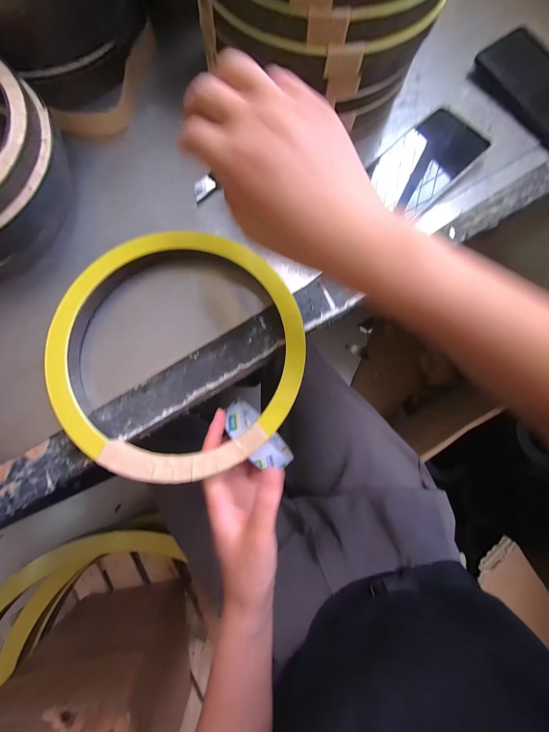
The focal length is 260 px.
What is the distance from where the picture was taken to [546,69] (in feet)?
1.00

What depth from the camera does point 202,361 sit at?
246 mm

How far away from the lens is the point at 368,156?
29.0 cm

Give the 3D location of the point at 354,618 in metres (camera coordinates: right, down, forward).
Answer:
(0.088, 0.276, 0.279)

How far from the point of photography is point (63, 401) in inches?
8.80

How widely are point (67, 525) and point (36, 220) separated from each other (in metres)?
1.35

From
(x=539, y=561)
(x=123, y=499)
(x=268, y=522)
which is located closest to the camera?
(x=268, y=522)

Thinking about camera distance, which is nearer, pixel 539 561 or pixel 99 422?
pixel 99 422

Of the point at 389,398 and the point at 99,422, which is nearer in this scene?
the point at 99,422

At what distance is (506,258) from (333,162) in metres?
0.76

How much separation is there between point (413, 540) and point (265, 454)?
0.24 meters

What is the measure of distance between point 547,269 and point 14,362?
0.97m

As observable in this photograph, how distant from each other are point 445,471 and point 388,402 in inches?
11.96

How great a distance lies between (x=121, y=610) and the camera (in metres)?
0.73

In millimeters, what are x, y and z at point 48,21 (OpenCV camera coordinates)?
(-214, -326, 242)

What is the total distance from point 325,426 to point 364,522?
144mm

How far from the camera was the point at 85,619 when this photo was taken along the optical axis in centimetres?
70.9

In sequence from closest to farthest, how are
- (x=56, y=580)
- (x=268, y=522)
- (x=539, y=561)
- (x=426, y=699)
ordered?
1. (x=268, y=522)
2. (x=426, y=699)
3. (x=539, y=561)
4. (x=56, y=580)

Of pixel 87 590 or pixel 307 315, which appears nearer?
pixel 307 315

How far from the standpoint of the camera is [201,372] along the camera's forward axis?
0.801ft

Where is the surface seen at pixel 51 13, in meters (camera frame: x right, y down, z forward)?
(-0.210, -0.331, 0.240)

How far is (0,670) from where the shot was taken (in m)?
0.61

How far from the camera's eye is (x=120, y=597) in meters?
0.75
